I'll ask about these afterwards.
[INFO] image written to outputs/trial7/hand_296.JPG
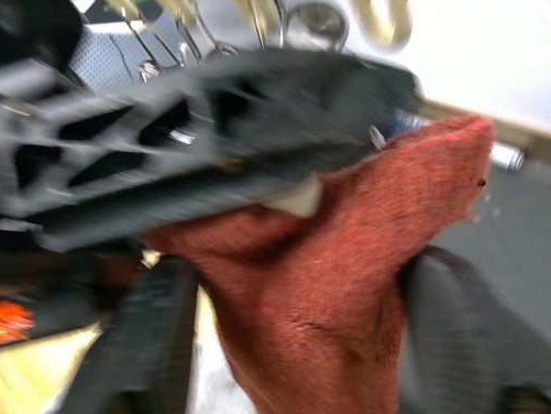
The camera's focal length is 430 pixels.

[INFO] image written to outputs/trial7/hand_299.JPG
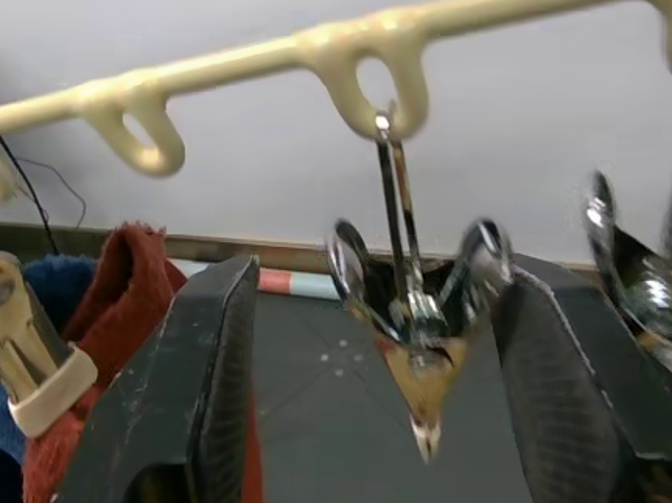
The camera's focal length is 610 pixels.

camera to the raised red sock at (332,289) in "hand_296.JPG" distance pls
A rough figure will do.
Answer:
8 cm
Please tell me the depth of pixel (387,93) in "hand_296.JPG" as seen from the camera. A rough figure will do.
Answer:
8 cm
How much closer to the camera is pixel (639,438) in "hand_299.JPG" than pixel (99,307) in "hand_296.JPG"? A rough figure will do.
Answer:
3 cm
